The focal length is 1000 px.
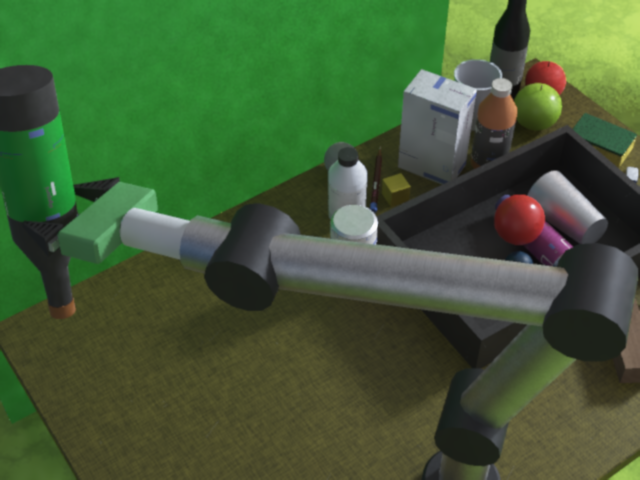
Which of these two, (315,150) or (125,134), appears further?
(315,150)

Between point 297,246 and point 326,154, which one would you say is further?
point 326,154

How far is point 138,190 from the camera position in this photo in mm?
1104

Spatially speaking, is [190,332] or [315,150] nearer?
[190,332]

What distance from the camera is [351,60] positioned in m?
1.945

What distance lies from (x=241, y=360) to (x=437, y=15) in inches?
36.89

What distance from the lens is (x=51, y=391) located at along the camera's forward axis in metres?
1.371

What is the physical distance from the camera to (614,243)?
1538 mm

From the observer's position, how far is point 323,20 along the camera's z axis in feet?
5.998

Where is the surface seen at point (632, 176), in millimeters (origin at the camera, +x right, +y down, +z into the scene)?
(508, -103, 1624)

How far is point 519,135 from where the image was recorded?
1.702 metres

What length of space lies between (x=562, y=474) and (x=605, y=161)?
1.700 feet

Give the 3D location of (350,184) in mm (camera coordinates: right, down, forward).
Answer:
(46, -83, 1498)

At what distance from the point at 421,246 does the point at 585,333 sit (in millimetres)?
648

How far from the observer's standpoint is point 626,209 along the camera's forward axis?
1.548 meters

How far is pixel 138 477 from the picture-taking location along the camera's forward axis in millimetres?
1285

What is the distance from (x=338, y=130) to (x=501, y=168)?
0.569 m

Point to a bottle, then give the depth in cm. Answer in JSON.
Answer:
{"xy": [346, 181], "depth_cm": 149.6}
